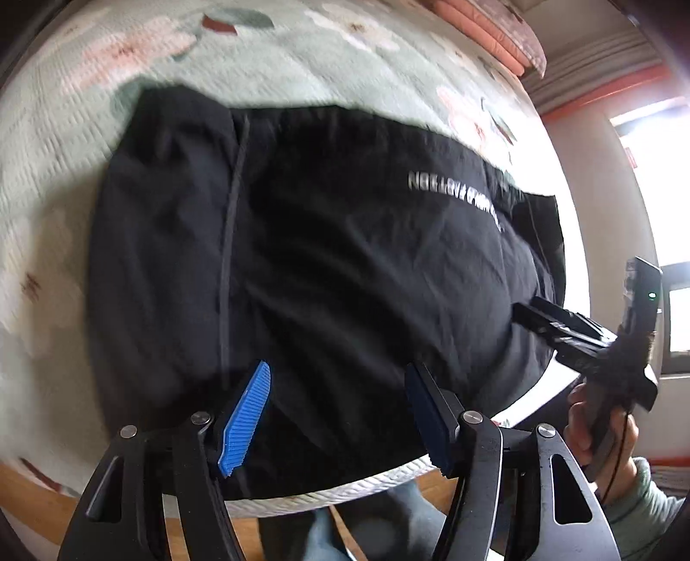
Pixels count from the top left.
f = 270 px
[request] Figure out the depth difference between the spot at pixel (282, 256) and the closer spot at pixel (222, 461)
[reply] 7.7 centimetres
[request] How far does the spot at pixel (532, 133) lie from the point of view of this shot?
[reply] 53.8 centimetres
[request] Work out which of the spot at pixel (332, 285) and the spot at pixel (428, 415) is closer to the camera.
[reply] the spot at pixel (428, 415)
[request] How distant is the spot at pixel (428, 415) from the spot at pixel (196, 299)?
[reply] 10.5 centimetres
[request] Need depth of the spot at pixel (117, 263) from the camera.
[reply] 8.1 centimetres
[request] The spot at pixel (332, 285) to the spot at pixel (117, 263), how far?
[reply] 10.1 centimetres
